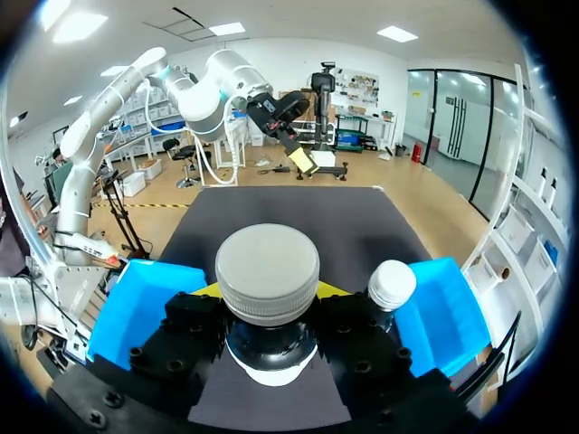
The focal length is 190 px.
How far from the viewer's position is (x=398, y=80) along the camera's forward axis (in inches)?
122.05

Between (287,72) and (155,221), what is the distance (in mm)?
3698

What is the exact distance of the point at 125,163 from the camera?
3390 millimetres

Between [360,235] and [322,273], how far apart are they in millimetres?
166

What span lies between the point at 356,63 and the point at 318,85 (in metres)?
2.383

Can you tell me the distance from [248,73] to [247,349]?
0.449 meters

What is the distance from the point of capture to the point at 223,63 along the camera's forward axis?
0.330 metres

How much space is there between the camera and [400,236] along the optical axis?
44.8 centimetres

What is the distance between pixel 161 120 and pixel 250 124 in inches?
85.34

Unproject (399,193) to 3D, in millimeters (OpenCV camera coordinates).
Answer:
(1630, -238, 2215)

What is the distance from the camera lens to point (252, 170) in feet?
8.956

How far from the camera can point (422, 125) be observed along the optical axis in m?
3.078

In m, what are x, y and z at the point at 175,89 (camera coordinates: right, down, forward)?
(-0.309, -0.366, 0.422)

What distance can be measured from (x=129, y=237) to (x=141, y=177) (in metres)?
1.347

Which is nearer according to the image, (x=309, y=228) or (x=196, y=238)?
(x=196, y=238)

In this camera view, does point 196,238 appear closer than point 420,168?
Yes

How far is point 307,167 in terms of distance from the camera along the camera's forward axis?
12.52 inches

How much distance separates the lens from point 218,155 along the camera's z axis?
8.903ft

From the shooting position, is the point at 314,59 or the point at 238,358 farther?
the point at 314,59

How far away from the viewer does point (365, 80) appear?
3.262 metres

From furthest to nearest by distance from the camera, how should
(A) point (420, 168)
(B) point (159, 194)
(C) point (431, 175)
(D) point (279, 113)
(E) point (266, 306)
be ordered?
(A) point (420, 168), (C) point (431, 175), (B) point (159, 194), (D) point (279, 113), (E) point (266, 306)

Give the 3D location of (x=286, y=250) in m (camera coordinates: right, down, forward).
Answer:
(0.003, 0.017, 0.082)

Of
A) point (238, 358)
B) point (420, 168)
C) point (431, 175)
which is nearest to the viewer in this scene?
point (238, 358)
